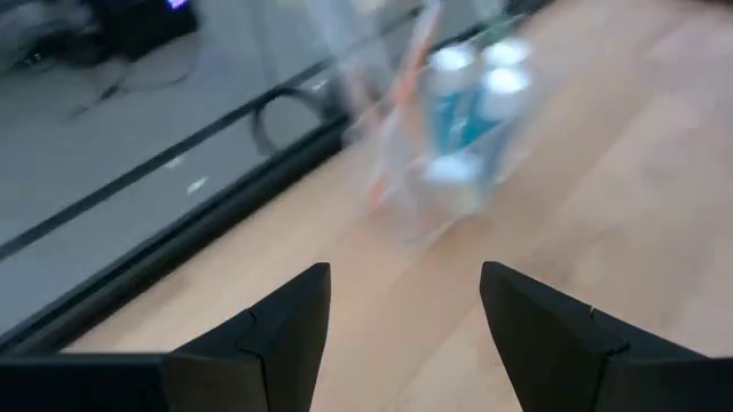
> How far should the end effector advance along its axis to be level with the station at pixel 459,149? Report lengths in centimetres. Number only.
13.6
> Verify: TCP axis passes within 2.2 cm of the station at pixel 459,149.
No
